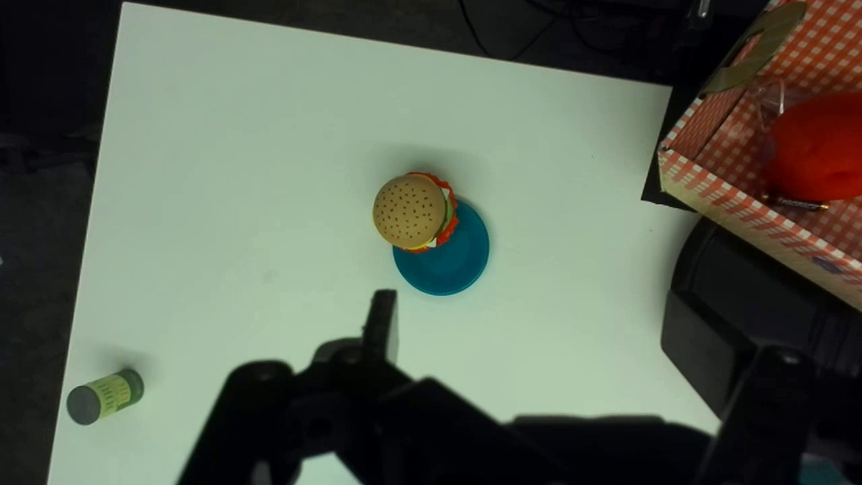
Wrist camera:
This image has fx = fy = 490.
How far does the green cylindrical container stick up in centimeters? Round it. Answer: 6
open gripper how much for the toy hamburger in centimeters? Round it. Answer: 8
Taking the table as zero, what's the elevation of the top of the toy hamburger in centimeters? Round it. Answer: 7
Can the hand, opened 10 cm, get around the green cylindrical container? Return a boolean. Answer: True
